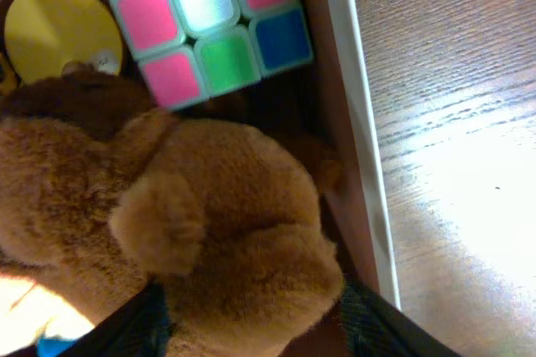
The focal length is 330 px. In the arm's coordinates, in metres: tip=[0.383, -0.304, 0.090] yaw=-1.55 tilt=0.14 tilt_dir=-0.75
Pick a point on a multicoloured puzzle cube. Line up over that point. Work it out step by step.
Multicoloured puzzle cube: at (209, 45)
Where the gripper would land: (240, 181)
Error right in the picture: about -0.012 m
Error up in the picture: about 0.069 m
Picture right, in the arm's axes = (cos(yaw), sin(yaw)) = (cos(-1.55), sin(-1.55)) = (0.021, -1.000)
Picture up, in the arm's axes = (-sin(yaw), cos(yaw)) = (1.000, 0.021)
Move = error right * picture right + error up * picture up = -0.012 * (0.021, -1.000) + 0.069 * (1.000, 0.021) = (0.069, 0.013) m
Goal = tip + move = (0.383, -0.304) + (0.069, 0.013) = (0.452, -0.291) m
Distance to move = sqrt(0.069^2 + 0.013^2) = 0.070 m
Lined up before the move (within 0.02 m)? 0.070 >= 0.02, so no
